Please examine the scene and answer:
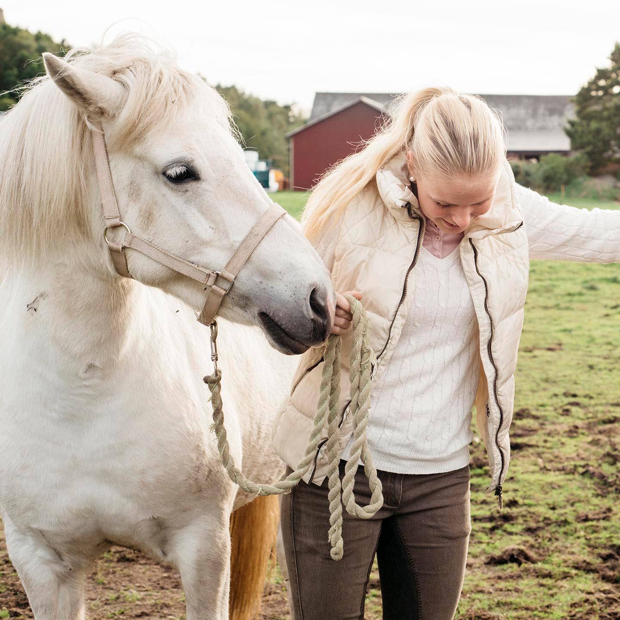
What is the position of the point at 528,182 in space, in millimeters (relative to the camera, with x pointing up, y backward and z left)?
(5003, -26734, -8563)

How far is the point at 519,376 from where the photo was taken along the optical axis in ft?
18.7

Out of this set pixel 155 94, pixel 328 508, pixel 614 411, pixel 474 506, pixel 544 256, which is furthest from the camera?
pixel 614 411

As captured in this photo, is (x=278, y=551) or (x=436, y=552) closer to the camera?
(x=436, y=552)

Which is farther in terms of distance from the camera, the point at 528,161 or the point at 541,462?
the point at 528,161

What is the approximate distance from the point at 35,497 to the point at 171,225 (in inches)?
31.9

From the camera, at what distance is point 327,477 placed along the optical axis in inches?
70.6

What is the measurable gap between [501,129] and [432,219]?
0.30m

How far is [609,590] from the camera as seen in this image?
9.36ft

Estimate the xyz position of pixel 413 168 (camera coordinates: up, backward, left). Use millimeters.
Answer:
(362, -1740, -263)

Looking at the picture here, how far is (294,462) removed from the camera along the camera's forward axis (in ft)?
5.92

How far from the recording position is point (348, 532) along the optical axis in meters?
1.76

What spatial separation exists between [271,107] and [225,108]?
72.6 m

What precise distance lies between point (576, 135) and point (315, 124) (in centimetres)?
1261

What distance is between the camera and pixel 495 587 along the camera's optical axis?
292 centimetres

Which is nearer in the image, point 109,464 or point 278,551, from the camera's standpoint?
point 109,464

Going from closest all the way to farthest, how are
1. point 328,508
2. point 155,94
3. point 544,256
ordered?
point 155,94 < point 328,508 < point 544,256

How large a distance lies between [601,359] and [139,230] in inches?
218

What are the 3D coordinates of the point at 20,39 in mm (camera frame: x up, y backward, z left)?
(11255, -28375, 12043)

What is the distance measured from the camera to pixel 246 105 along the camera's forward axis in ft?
214

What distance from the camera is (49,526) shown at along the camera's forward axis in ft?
5.85

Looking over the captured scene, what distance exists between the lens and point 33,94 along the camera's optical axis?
1.62 metres

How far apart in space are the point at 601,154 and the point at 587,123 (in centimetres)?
207
